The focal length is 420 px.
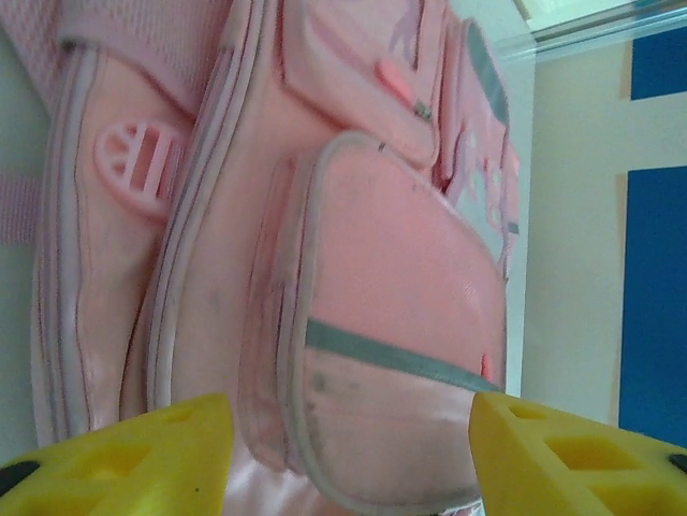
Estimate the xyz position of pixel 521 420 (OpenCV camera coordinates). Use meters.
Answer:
(0.032, 0.029, 0.075)

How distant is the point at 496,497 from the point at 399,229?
0.130m

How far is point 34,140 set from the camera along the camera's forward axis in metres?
0.149

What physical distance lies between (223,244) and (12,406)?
0.314 feet

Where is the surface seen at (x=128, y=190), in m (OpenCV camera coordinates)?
(-0.072, -0.022, 0.140)

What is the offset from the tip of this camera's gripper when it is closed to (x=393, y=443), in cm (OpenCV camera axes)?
(1.8, 3.9, 7.4)

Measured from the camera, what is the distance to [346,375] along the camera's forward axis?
0.503 ft

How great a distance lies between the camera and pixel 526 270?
0.717m

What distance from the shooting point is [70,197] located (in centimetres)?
13.0

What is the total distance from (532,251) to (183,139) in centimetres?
67.7

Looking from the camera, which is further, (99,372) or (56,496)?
(99,372)

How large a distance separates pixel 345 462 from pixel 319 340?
0.045 metres

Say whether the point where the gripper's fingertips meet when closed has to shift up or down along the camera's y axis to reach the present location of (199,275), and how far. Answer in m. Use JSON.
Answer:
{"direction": "up", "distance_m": 0.028}

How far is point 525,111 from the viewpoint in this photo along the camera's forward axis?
0.646 metres

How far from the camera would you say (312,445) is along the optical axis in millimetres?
141

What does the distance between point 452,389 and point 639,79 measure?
68.7cm

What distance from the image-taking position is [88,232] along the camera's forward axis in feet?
0.436

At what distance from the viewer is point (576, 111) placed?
69.2 cm

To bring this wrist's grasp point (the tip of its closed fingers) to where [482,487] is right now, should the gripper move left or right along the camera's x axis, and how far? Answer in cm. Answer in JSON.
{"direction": "right", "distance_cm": 2.7}

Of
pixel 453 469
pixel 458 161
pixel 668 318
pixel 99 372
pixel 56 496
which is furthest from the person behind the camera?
pixel 668 318

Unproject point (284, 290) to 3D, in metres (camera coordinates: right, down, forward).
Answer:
(-0.021, 0.012, 0.149)

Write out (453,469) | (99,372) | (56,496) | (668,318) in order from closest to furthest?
(56,496), (99,372), (453,469), (668,318)

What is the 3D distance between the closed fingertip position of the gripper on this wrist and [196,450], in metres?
0.034

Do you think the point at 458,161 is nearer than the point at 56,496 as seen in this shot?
No

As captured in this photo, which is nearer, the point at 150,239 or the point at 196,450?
the point at 196,450

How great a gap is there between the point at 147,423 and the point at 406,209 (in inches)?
5.96

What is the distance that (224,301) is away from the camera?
158mm
